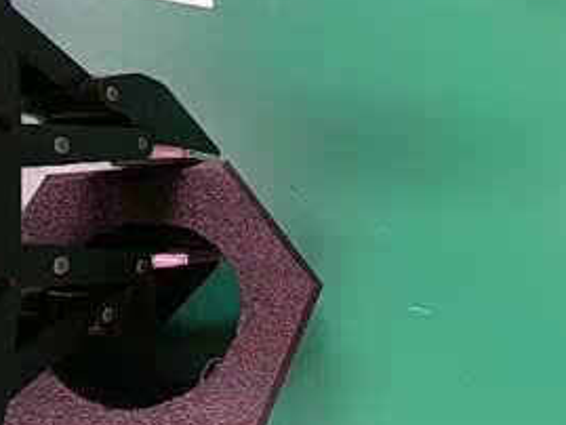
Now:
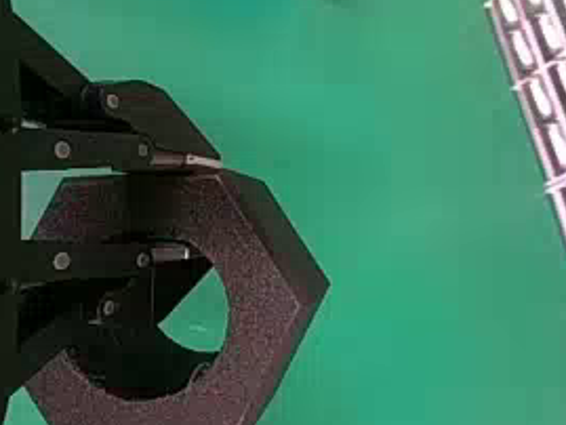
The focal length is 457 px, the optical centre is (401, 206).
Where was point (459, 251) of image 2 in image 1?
out of view
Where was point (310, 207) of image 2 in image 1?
[531, 163]
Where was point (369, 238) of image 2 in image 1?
out of view
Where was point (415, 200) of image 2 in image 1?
out of view
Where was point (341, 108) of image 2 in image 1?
[556, 43]
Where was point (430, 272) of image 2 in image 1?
out of view
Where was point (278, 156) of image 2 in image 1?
[490, 103]
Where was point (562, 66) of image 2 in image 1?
out of view
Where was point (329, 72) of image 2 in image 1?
[537, 2]
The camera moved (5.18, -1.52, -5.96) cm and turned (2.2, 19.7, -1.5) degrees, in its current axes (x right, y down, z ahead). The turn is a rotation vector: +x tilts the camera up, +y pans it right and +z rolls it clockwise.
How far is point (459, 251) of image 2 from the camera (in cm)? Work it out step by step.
In image 1: out of view, so can't triangulate
Estimated depth ≈ 45.1 cm
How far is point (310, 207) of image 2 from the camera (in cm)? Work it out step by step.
In image 1: (531, 163)
Lens distortion: small
With the camera's turn undone = (531, 163) rotated by (-2.2, -19.7, 1.5) degrees = (371, 183)
Parallax in x = 371 - 310 = 61 px
Pixels from centre = 371 - 401 = -30 px
Depth = (focal length · move right - pixels from centre · move ahead) / parallax = (457 · 5.18 - (-30) · (-5.96)) / 61 = (2367.26 - 178.8) / 61 = 2188.46 / 61 = 35.9 cm
